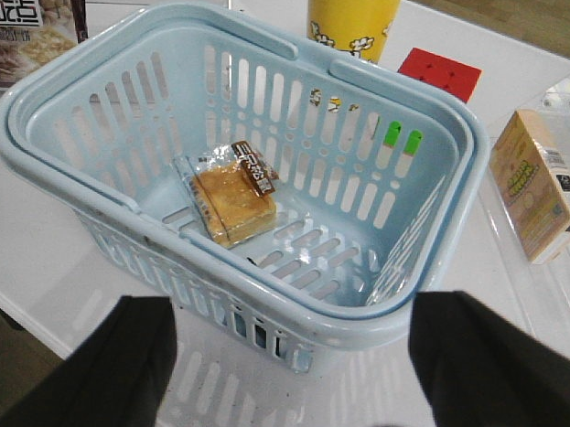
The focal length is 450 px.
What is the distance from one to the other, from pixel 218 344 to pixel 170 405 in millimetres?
63

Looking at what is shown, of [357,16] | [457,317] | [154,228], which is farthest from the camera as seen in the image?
[357,16]

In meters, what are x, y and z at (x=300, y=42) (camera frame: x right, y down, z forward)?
(0.013, -0.145, 0.381)

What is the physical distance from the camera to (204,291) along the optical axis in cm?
34.7

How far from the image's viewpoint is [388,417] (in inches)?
15.25

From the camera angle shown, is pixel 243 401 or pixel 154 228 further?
pixel 243 401

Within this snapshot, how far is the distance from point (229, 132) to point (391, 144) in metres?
0.178

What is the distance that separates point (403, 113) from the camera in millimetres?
369

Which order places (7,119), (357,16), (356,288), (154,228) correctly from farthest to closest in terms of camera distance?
(357,16)
(356,288)
(7,119)
(154,228)

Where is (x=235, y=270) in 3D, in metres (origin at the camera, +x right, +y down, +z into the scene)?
(-0.027, 0.031, 0.247)

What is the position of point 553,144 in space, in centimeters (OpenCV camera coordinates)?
(28.5, -7.4, 48.2)

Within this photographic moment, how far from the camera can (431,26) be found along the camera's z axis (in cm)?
77.0

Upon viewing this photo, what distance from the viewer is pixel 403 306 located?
24.2 cm

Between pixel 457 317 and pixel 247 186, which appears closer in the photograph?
pixel 457 317

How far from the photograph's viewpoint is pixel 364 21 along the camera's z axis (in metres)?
0.498

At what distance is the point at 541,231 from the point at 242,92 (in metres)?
0.334

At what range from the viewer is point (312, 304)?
23.9cm

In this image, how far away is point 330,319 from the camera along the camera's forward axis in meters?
0.234

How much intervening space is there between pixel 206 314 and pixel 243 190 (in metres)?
0.126

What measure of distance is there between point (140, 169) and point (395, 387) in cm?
32.1

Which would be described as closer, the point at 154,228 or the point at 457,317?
the point at 457,317

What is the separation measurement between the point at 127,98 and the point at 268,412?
0.297 m

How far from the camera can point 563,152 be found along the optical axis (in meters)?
0.475
